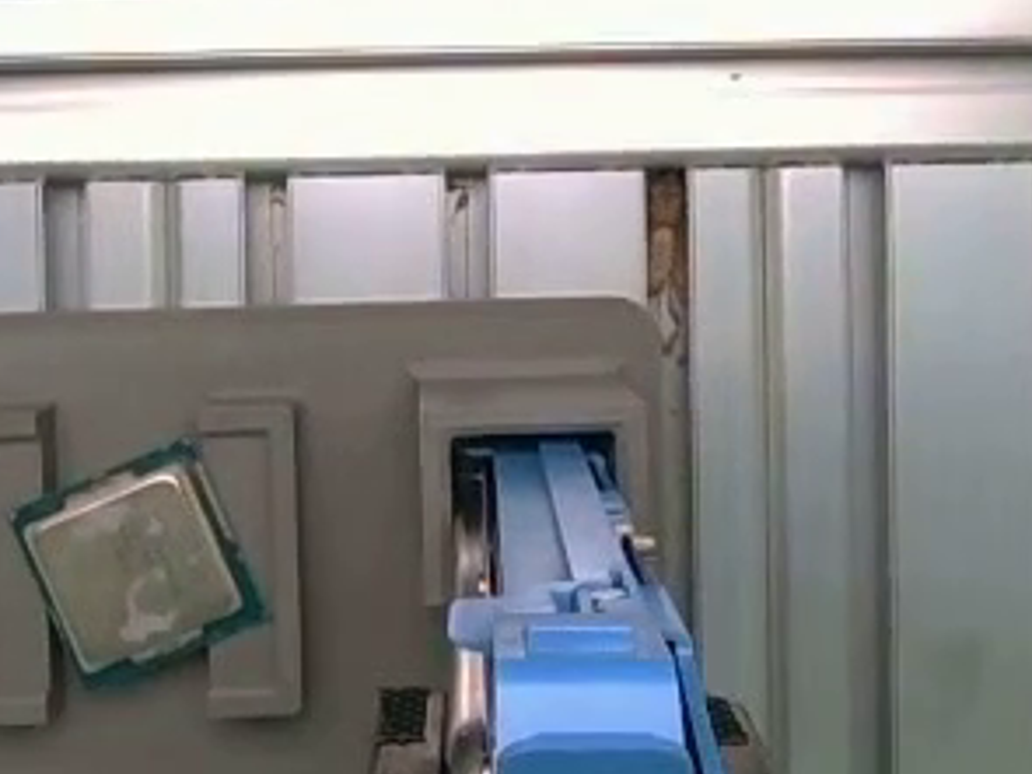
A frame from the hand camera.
If a crop box centered on the processor chip located at (141,569) were slid until it was centered on the disk, would it slide right or left?
(A) right
(B) left
(A) right
If I stand where the camera is, which way do I move my hand to go from the disk to the processor chip located at (141,569), left or right?
(A) right
(B) left
(B) left
If a robot cleared objects in order of distance from the camera, nearest first, would the disk be cleared before the processor chip located at (141,569)?
(A) yes
(B) no
(A) yes
In 'the processor chip located at (141,569) is ___ the camera than the disk', which phrase, farther from or closer to, would make the sentence right?
(A) closer to
(B) farther from
(B) farther from
